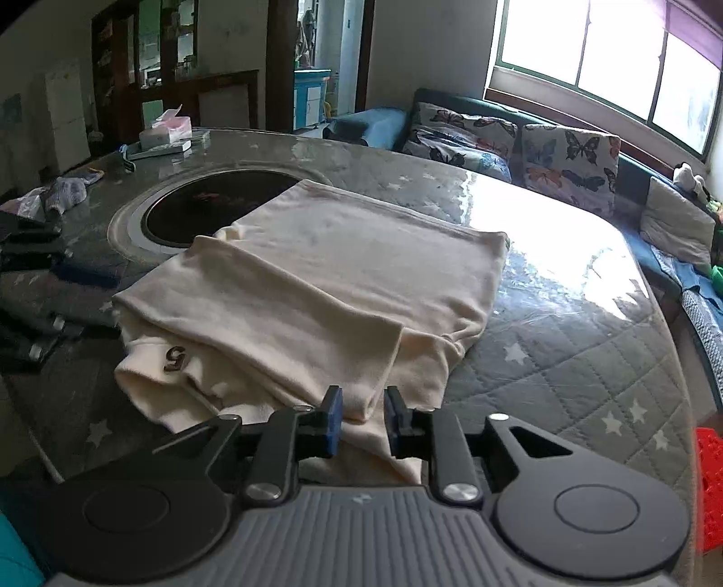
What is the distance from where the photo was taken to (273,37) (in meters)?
1.873

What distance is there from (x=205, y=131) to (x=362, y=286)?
0.678 meters

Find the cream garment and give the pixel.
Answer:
[325,280]

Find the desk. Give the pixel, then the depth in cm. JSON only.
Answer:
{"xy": [565, 361], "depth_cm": 24.6}

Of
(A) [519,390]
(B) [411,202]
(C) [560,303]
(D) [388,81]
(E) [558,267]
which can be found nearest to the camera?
(A) [519,390]

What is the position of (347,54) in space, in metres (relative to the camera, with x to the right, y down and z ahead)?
(-0.197, -3.439, 3.507)

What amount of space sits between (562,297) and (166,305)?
37.6 cm

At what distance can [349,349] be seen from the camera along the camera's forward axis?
0.220 meters

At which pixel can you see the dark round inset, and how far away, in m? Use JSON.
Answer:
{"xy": [212, 203], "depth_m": 0.405}

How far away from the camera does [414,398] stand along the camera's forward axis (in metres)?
0.201

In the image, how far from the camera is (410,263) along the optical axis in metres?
0.319

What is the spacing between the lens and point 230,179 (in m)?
0.471

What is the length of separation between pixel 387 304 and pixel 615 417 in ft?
0.701

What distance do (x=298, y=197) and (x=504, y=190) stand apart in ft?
1.169

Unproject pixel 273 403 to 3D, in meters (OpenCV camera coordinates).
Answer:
(-0.054, 0.054, 0.192)

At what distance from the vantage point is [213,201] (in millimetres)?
411

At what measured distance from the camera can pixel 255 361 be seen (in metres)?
0.199

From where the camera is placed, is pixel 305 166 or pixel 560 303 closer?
pixel 560 303

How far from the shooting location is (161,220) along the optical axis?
0.369 meters

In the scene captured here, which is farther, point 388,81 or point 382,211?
point 388,81
